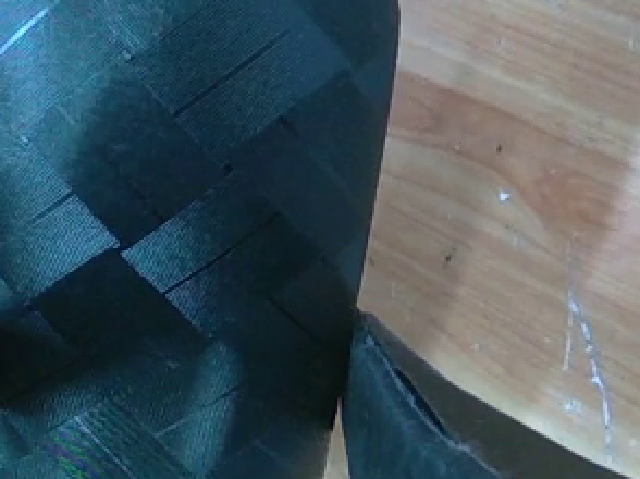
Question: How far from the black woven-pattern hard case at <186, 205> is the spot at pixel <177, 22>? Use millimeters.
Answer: Estimated: 25 millimeters.

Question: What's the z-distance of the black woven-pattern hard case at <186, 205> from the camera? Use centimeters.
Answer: It's roughly 11.8 centimeters from the lens.

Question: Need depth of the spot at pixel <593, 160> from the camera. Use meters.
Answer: That's 0.169 meters.

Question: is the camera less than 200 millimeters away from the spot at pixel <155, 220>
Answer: Yes

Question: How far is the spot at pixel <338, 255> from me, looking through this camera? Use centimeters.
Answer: 12.8 centimeters or so.

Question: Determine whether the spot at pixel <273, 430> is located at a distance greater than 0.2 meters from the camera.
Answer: No

